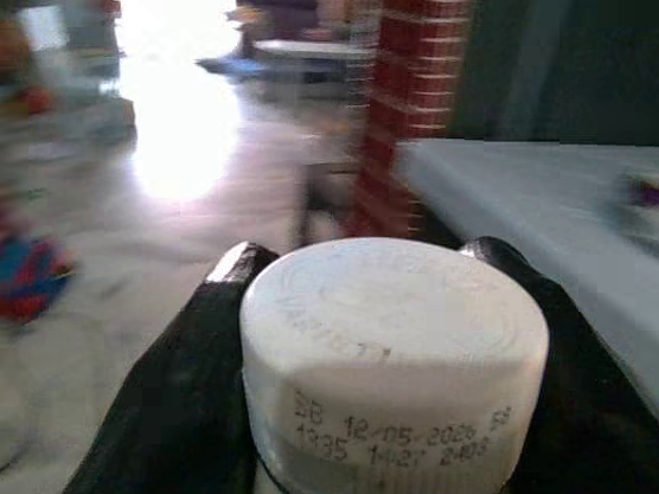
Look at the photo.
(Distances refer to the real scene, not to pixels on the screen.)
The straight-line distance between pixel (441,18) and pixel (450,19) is 0.01 m.
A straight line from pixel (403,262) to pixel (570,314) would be 0.02 m long.
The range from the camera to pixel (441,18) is 0.49 m.
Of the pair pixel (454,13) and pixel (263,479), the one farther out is pixel (454,13).
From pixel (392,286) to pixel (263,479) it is 0.03 m.
